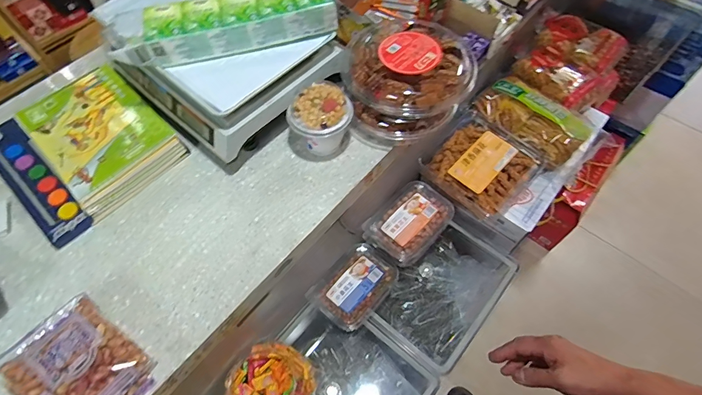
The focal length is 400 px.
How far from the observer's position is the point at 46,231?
0.570 meters

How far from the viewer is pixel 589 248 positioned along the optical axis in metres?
1.616

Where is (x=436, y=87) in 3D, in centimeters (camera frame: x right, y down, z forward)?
(12.3, -15.9, 57.0)

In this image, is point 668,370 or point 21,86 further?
point 668,370

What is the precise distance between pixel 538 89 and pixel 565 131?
0.445ft

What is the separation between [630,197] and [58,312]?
1901mm

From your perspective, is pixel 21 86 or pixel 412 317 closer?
pixel 412 317

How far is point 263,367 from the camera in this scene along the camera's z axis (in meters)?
0.678

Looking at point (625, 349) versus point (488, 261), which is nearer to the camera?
point (488, 261)

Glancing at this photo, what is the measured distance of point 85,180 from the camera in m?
0.587

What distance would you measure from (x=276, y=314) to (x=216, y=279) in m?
0.229

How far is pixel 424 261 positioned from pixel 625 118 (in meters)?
1.056

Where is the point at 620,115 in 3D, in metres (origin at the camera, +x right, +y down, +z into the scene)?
(0.962, -0.292, 1.413)

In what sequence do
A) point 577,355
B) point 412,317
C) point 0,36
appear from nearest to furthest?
point 577,355, point 412,317, point 0,36

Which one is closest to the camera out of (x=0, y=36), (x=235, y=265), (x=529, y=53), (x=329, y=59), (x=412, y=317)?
(x=235, y=265)

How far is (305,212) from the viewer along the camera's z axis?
58.7 centimetres

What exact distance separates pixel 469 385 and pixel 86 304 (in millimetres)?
1243

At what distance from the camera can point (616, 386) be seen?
431mm

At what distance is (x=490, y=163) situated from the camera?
2.757 ft

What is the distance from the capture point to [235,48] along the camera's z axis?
0.581 meters

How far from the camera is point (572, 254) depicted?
1.617 meters

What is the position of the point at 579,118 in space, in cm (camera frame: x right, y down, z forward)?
(50.3, -17.4, 87.0)

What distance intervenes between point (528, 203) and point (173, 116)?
0.728m
